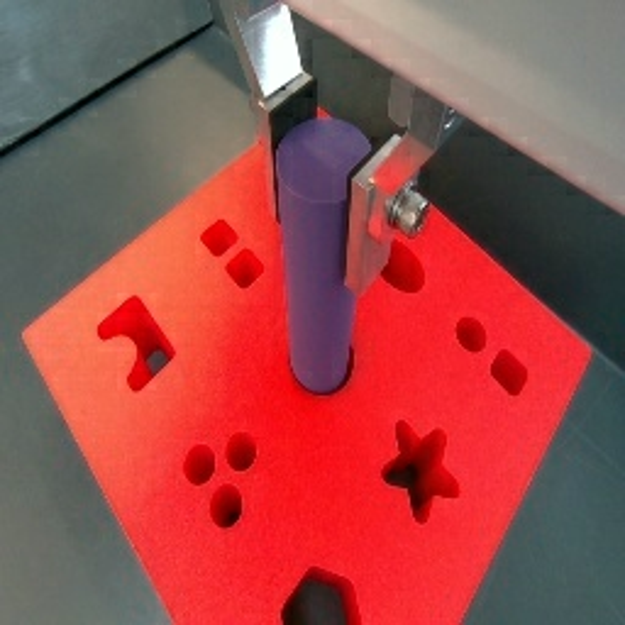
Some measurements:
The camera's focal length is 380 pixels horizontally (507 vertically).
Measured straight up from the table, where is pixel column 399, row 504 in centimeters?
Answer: 5.1
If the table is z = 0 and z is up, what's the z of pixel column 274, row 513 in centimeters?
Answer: 5.1
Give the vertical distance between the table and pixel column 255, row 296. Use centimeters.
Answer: 5.0
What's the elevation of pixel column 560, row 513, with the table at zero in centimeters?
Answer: 0.0
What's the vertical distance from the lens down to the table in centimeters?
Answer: 23.8
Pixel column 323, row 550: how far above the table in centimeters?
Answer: 5.1
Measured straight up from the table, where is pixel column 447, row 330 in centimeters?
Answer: 5.0
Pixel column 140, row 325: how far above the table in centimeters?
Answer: 3.4
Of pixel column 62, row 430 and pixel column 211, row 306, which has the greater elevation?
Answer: pixel column 211, row 306
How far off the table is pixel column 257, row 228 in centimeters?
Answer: 5.0
